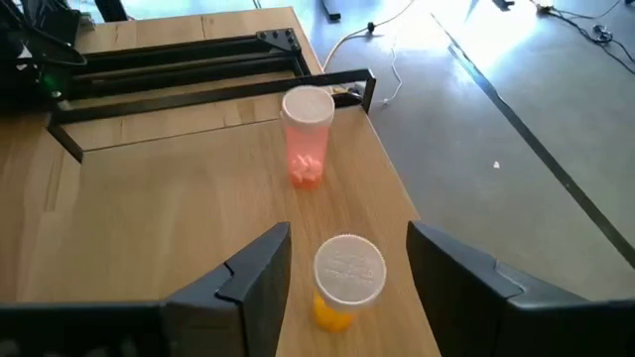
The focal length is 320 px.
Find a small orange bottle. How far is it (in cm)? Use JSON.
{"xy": [339, 291], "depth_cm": 11.0}
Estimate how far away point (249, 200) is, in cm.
19.3
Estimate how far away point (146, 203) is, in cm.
18.8
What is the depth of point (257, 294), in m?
0.066
